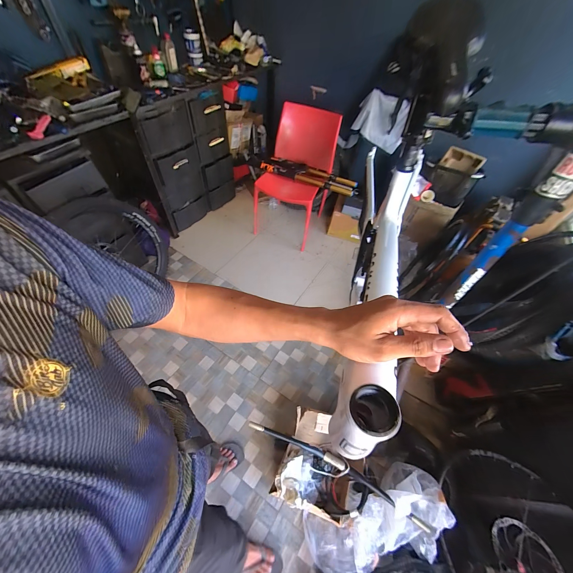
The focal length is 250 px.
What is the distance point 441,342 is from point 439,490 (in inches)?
42.84

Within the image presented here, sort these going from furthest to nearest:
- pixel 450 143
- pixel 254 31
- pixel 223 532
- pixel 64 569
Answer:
pixel 254 31 → pixel 450 143 → pixel 223 532 → pixel 64 569

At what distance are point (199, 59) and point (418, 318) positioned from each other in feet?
7.022

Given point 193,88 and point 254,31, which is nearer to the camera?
point 193,88

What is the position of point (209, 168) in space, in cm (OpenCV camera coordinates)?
(-55.3, -84.0, 181.0)

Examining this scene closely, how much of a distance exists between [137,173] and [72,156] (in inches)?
23.83

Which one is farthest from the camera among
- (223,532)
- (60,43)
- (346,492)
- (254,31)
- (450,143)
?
(254,31)

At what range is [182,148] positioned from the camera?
1.578 meters

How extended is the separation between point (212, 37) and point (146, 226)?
1.466m

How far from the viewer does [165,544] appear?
382 millimetres

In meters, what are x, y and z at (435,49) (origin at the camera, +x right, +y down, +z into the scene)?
(0.233, -0.369, 0.394)

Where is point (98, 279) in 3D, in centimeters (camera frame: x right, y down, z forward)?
(-19.5, -0.7, 26.4)

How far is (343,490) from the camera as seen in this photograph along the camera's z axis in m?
1.066

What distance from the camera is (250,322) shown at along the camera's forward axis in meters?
0.340

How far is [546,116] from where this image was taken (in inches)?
15.85

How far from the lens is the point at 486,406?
3.499 ft

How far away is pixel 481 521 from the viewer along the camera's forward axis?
95.2 cm

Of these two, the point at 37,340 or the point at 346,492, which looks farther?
the point at 346,492

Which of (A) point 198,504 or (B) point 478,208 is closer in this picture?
(A) point 198,504

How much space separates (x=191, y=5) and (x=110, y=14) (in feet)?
1.492

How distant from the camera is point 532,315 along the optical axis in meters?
0.882

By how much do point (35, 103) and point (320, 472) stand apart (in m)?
1.950

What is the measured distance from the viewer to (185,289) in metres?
0.367
